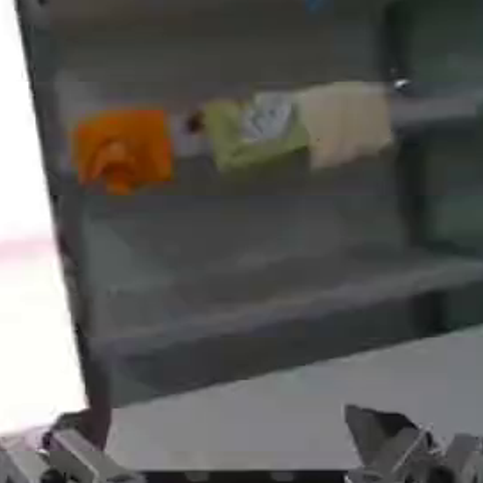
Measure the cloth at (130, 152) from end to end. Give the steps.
True span ≈ 18.6 cm
Opposite edges: (73, 152), (173, 152)
Span in pixels = 173 − 73 = 100 px
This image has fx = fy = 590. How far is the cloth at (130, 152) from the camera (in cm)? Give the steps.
Distance from the camera = focal length × true span / span in pixels = 590 × 18.6 / 100 = 109.7 cm
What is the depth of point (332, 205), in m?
1.591
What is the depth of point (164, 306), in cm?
133.1
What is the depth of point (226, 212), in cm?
153.6
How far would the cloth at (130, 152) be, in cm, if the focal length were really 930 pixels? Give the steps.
Distance from the camera = focal length × true span / span in pixels = 930 × 18.6 / 100 = 173.0 cm
